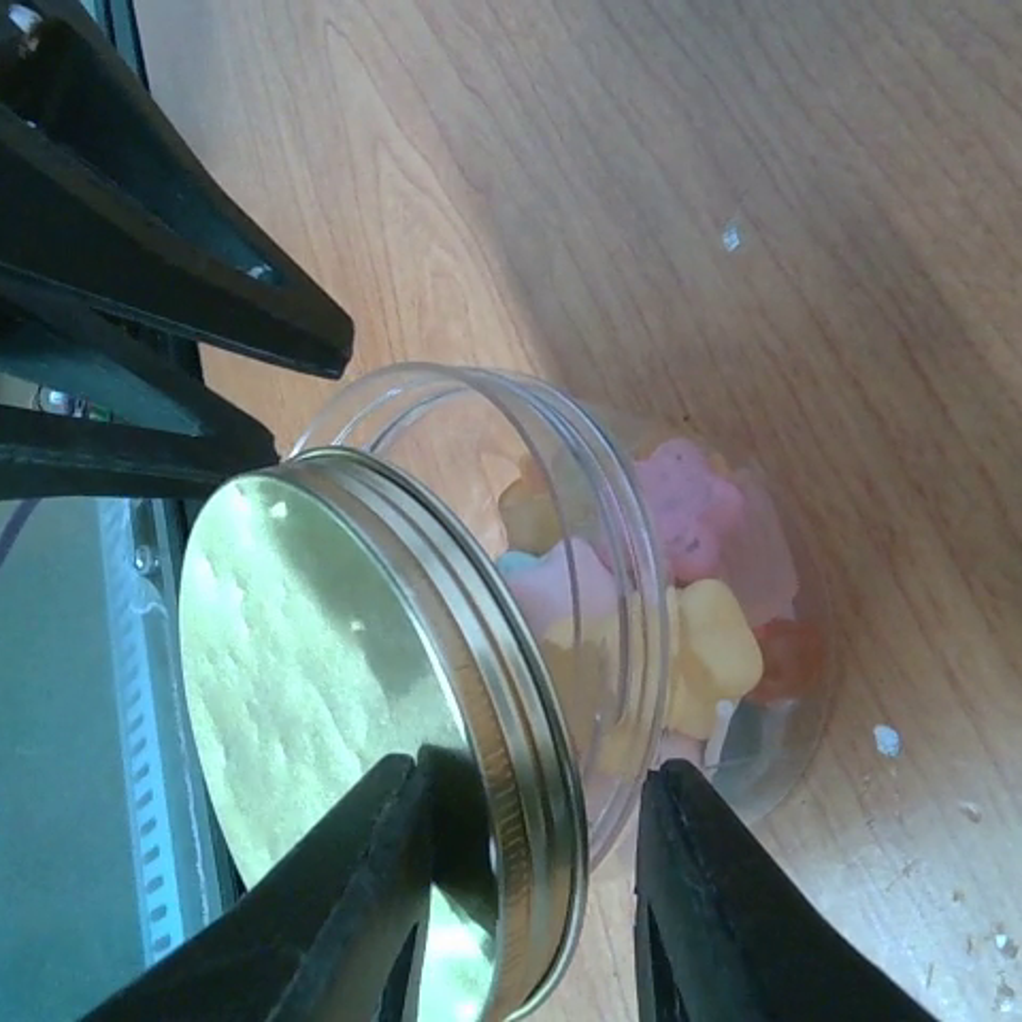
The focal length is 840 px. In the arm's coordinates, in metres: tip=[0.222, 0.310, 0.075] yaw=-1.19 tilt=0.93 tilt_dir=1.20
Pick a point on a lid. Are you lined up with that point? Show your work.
Lid: at (354, 633)
Going straight down, the gripper lands at: (542, 805)
Gap right in the image ≈ -0.016 m
Gap up in the image ≈ 0.020 m
Image right, in the arm's axes = (cos(yaw), sin(yaw)) = (cos(-1.19), sin(-1.19)) = (0.372, -0.928)
Image up, in the arm's axes = (-sin(yaw), cos(yaw)) = (0.928, 0.372)
Move = gap right × image right + gap up × image up = -0.016 × (0.372, -0.928) + 0.020 × (0.928, 0.372) = (0.013, 0.022) m
Goal = tip + move = (0.222, 0.310) + (0.013, 0.022) = (0.235, 0.332) m
Length of the move = √(0.013² + 0.022²) = 0.026 m
Lined up (within 0.02 m)? 0.026 ≥ 0.02, so no
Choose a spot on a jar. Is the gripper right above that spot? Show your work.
Jar: at (563, 595)
Going straight down, the gripper lands at: (542, 805)
Gap right in the image ≈ 0.000 m
Gap up in the image ≈ 0.025 m
Image right, in the arm's axes = (cos(yaw), sin(yaw)) = (cos(-1.19), sin(-1.19)) = (0.372, -0.928)
Image up, in the arm's axes = (-sin(yaw), cos(yaw)) = (0.928, 0.372)
Move = gap right × image right + gap up × image up = 0.000 × (0.372, -0.928) + 0.025 × (0.928, 0.372) = (0.023, 0.009) m
Goal = tip + move = (0.222, 0.310) + (0.023, 0.009) = (0.245, 0.319) m
Length of the move = √(0.023² + 0.009²) = 0.025 m
Lined up (within 0.02 m)? 0.025 ≥ 0.02, so no
